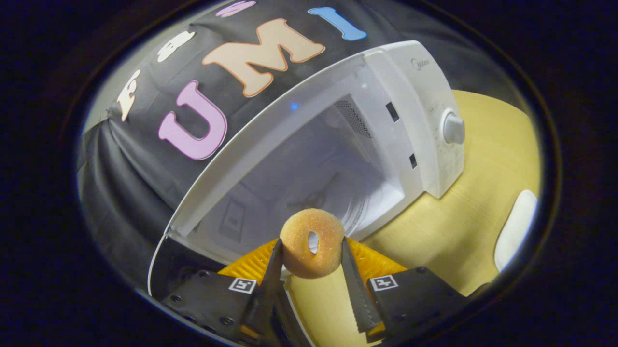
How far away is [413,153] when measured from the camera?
0.517ft

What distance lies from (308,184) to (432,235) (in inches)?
12.13

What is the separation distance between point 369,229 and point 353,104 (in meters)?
0.204

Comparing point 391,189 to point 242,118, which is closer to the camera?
point 391,189

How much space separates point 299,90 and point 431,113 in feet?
0.430

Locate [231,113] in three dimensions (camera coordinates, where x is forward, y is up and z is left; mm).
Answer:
(441, 248, 269)

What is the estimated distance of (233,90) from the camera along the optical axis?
395mm

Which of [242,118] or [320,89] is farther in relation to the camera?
[242,118]

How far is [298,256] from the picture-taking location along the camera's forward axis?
0.112 meters

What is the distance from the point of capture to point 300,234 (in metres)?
0.123

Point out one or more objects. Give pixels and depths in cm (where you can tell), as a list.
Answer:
- wooden table (463, 226)
- white plate (514, 229)
- white microwave (425, 96): 9.4 cm
- sugared orange doughnut (297, 246): 11.7 cm
- control knob (454, 129)

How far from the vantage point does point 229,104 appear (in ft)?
1.385

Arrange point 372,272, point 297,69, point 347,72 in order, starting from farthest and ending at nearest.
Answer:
point 297,69, point 347,72, point 372,272

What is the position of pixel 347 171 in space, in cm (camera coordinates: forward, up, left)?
(33.2, 1.3, -8.5)

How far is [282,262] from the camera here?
115 mm

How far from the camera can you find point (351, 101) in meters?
0.126

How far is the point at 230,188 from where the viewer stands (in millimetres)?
130

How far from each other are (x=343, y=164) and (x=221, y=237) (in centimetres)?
30.9
